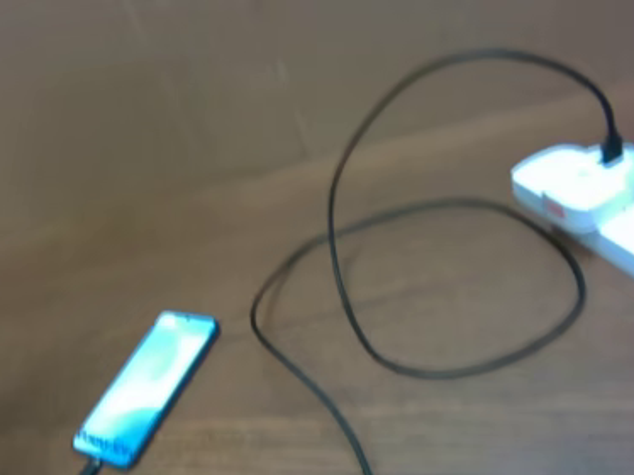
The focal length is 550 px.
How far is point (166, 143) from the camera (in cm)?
71.0
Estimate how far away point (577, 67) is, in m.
0.556
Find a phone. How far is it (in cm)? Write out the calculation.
Location: (117, 430)
Opposite edges: (98, 458), (194, 314)
Apparent size = √((194 - 98)² + (458 - 314)²) = 173 px
Real size ≈ 15.8 cm
Depth = focal length × real size / apparent size = 550 × 15.8 / 173 = 50.2 cm
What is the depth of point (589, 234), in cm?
41.5
